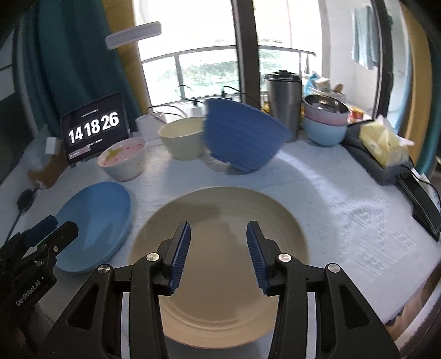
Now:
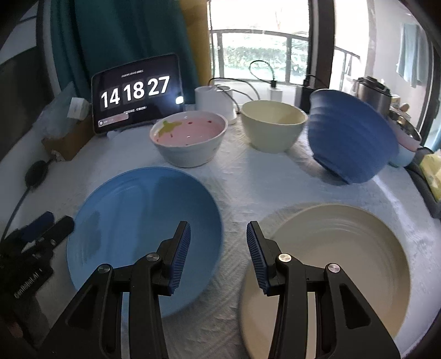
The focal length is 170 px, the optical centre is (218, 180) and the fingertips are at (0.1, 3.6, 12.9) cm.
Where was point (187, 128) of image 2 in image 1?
[126, 152]
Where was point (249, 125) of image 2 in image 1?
[163, 142]
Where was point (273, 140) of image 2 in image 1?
[182, 149]
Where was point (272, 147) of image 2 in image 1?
[187, 155]
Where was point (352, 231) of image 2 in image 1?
[238, 208]
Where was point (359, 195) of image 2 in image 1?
[264, 178]
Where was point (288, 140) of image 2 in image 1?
[195, 147]
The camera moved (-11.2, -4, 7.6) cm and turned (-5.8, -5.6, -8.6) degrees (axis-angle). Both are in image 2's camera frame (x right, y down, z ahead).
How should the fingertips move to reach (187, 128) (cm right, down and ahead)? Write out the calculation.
In image 1: (126, 152)
Lens distortion: too large to triangulate
Depth by eye ≈ 29.3 cm
Right of the camera ≈ -5.5 cm
Down from the camera ≈ -9.3 cm
Offset = (right, down, depth) − fingertips = (-5.5, -9.3, 29.3) − (0.1, 3.6, 12.9) = (-5.6, -12.9, 16.4) cm
Between the fingers? no
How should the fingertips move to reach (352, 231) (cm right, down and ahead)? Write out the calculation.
In image 1: (238, 208)
Lens distortion: too large to triangulate
Depth by eye ≈ 14.4 cm
Right of the camera ≈ 15.4 cm
Down from the camera ≈ 5.8 cm
Offset = (right, down, depth) − fingertips = (15.4, 5.8, 14.4) − (0.1, 3.6, 12.9) = (15.3, 2.2, 1.5) cm
Between the fingers? no
